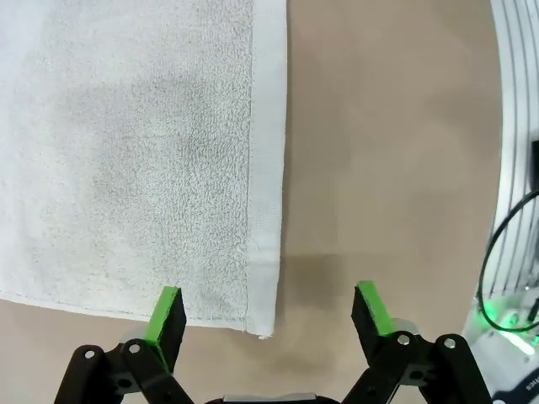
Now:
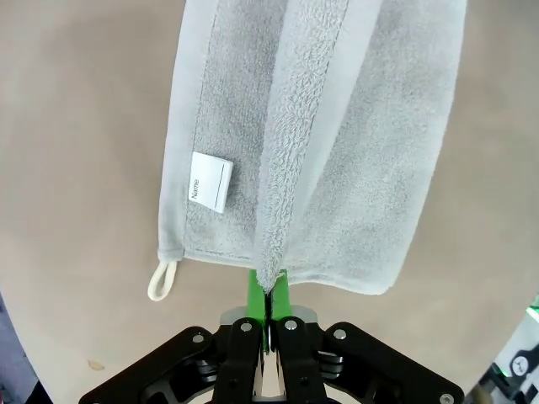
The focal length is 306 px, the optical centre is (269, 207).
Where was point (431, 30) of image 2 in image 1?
[69, 28]
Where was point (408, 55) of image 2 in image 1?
[48, 68]
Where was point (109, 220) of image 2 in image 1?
out of view
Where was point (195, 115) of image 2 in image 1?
out of view
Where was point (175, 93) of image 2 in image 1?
out of view
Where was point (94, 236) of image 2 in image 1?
out of view
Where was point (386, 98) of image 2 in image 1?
[35, 120]
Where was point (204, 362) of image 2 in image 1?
on the gripper
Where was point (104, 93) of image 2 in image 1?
out of view
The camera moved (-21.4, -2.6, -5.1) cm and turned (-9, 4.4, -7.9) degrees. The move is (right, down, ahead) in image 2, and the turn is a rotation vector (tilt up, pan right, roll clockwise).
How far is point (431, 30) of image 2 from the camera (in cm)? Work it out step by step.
Match in image 1: (69, 28)
Lens distortion: too large to triangulate
Depth ≈ 15.3 cm
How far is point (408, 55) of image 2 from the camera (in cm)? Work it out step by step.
Match in image 1: (48, 68)
Lens distortion: too large to triangulate
Depth ≈ 16.0 cm
